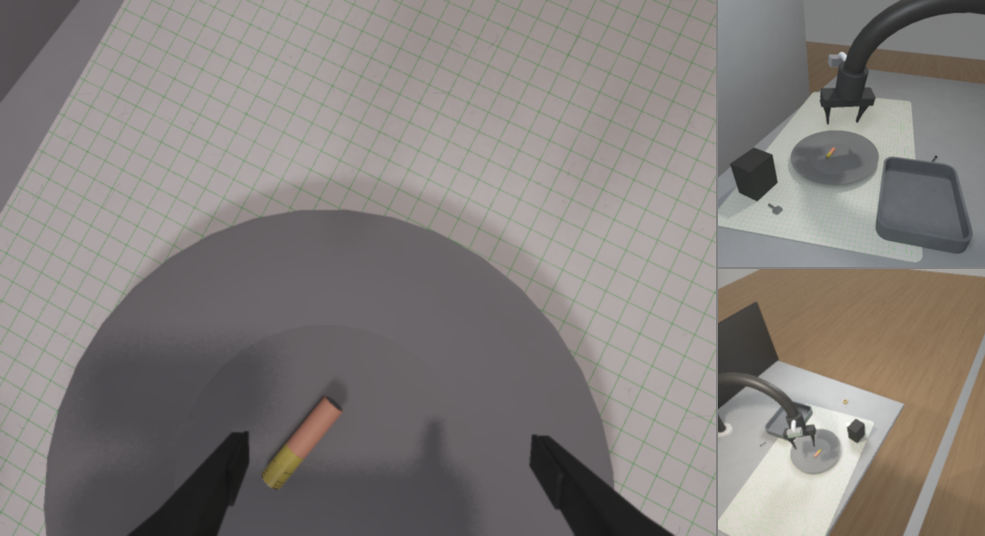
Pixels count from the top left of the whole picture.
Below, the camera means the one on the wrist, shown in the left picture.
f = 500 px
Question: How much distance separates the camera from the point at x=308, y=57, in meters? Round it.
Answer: ~0.25 meters

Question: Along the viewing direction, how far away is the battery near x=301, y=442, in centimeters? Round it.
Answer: ~22 centimeters

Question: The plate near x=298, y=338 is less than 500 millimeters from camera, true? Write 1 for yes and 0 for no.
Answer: 1

